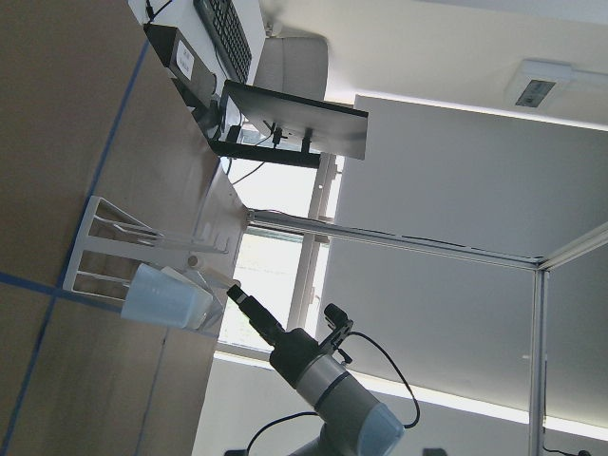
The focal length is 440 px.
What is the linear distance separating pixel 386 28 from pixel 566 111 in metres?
1.180

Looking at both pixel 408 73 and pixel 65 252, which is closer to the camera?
pixel 65 252

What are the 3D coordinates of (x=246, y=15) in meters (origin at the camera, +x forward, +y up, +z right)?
(1.252, 0.610, -0.164)

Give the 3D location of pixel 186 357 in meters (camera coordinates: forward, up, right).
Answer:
(0.820, -0.236, -0.219)

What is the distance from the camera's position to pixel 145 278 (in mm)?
592

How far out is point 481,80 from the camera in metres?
2.473

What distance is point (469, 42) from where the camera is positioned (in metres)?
2.207

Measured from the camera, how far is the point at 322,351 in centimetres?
66.6

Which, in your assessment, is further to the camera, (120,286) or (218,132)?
(218,132)

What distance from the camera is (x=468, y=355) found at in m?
2.288

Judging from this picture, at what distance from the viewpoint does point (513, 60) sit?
2292 millimetres

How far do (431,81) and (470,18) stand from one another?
49.9 centimetres

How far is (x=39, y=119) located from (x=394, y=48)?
2179mm

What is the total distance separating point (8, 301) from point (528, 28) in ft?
7.721

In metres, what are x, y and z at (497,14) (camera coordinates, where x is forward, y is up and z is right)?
(2.023, 0.992, 0.886)

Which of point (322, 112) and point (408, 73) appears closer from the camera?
point (322, 112)

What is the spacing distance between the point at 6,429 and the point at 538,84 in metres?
2.651

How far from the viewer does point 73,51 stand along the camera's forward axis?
0.507 metres

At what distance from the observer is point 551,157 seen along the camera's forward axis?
2499mm

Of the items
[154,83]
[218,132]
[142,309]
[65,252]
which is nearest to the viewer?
[65,252]

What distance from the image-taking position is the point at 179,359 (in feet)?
2.603

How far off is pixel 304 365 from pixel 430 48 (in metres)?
2.110

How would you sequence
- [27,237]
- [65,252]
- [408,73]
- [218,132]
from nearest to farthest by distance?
1. [27,237]
2. [65,252]
3. [218,132]
4. [408,73]
